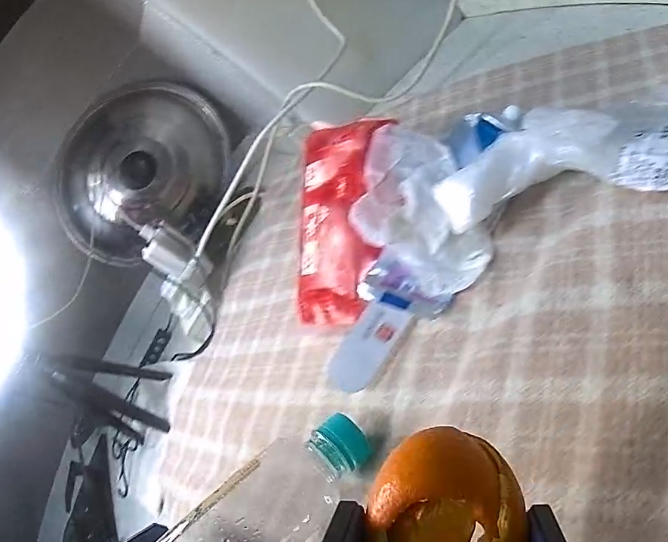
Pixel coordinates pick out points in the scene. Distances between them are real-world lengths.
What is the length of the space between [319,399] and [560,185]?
21.7 centimetres

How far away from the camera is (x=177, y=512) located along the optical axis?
36.6cm

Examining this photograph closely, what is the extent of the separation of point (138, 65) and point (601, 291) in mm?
769

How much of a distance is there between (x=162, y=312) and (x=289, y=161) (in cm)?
34.3

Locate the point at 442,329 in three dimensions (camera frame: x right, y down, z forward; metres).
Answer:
(0.065, 0.035, 0.272)

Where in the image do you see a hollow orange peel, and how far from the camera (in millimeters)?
(445, 540), 93 millimeters

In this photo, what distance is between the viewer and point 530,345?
0.21 meters

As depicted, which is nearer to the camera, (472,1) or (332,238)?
(332,238)

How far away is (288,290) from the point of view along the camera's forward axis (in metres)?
0.44

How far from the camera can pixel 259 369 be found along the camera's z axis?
40.1 cm

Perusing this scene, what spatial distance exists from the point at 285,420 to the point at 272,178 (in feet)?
1.27

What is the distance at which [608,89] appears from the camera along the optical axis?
29.4cm

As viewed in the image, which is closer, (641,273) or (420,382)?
(641,273)

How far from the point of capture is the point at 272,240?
1.720 feet

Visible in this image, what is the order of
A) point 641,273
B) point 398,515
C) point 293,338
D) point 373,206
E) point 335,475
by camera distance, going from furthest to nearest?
point 293,338 > point 373,206 > point 335,475 > point 641,273 > point 398,515

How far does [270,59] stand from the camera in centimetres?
52.8

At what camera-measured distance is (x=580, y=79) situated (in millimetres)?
325

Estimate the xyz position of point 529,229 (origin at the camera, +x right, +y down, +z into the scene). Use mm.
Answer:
(116, -29, 268)
